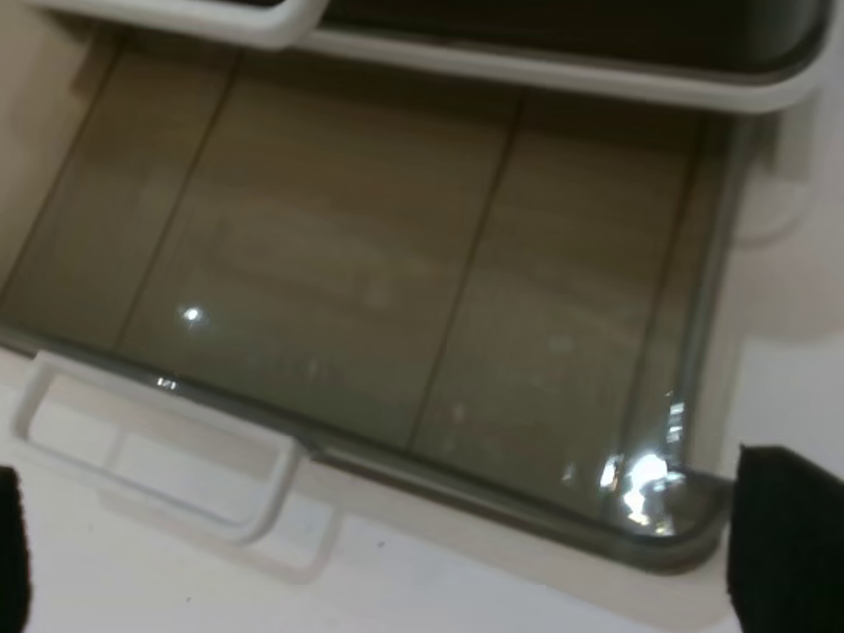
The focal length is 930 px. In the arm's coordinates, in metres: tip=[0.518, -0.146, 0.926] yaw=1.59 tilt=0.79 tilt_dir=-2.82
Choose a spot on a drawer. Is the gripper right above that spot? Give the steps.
Drawer: at (318, 280)
Where the gripper would land: (549, 573)
Gap right in the image ≈ -0.086 m
Gap up in the image ≈ 0.119 m
Image right, in the arm's axes = (cos(yaw), sin(yaw)) = (cos(1.59), sin(1.59)) = (-0.019, 1.000)
Image up, in the arm's axes = (-sin(yaw), cos(yaw)) = (-1.000, -0.019)
Move = gap right × image right + gap up × image up = -0.086 × (-0.019, 1.000) + 0.119 × (-1.000, -0.019) = (-0.117, -0.088) m
New position = tip + move = (0.518, -0.146) + (-0.117, -0.088) = (0.401, -0.234) m
Length of the move = √((-0.117)² + (-0.088)²) = 0.146 m
Lined up (within 0.02 m)? 0.146 ≥ 0.02, so no
